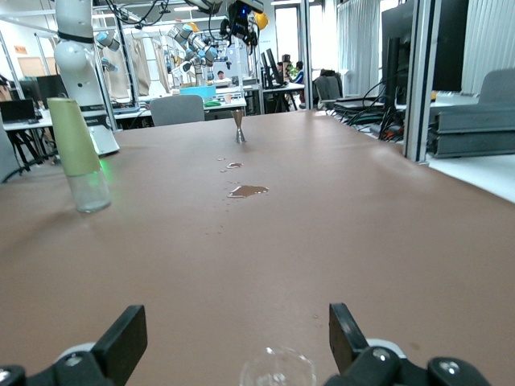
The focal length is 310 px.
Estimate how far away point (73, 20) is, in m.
0.987
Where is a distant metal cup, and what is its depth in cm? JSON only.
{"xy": [239, 127], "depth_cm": 123.5}
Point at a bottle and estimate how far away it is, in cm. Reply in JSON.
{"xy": [76, 153], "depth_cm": 62.2}
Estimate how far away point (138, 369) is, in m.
0.291
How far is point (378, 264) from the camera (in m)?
0.407
